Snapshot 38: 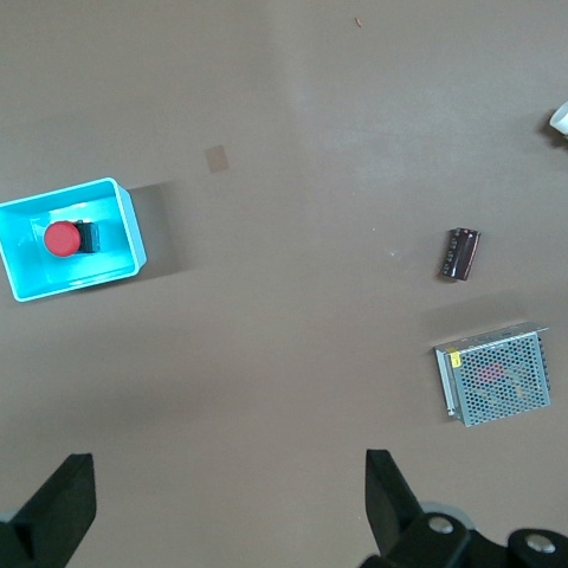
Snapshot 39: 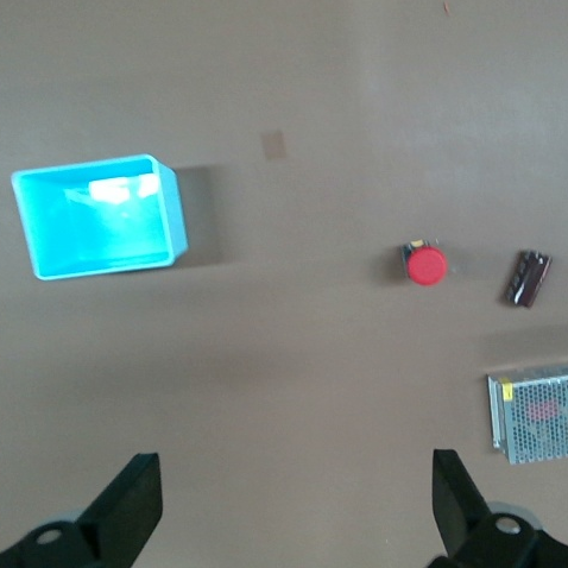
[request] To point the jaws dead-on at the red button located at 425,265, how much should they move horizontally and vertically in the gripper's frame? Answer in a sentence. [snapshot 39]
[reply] Getting the TCP in line with the red button located at 425,265 takes 105 millimetres to the right and 59 millimetres up.
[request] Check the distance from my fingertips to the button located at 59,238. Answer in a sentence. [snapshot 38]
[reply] The straight-line distance between the gripper tips and the button located at 59,238 is 400 millimetres.
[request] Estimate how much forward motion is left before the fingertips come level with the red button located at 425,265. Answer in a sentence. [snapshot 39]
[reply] Only counting the approach direction, the red button located at 425,265 is forward of the fingertip plane by 291 millimetres.
